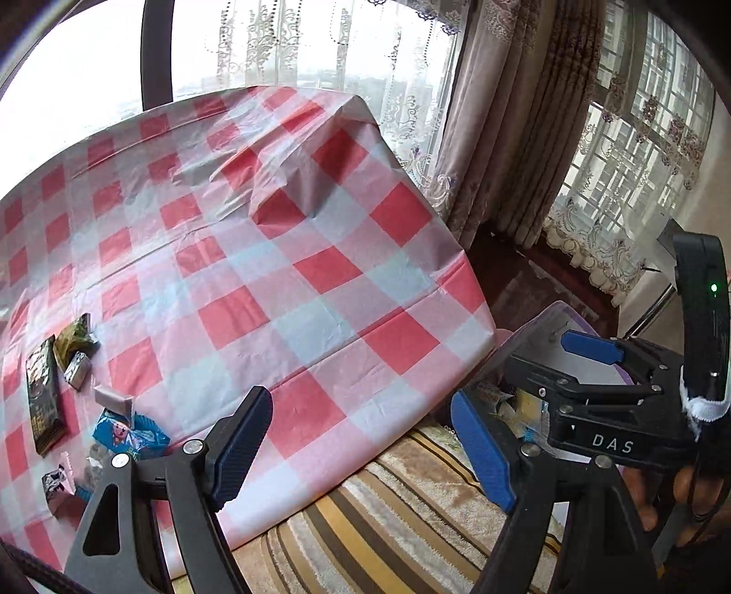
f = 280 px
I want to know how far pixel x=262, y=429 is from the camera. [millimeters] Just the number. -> 97
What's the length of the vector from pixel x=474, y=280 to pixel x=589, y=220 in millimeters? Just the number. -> 1544
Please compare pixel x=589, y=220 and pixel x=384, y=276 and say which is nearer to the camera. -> pixel x=384, y=276
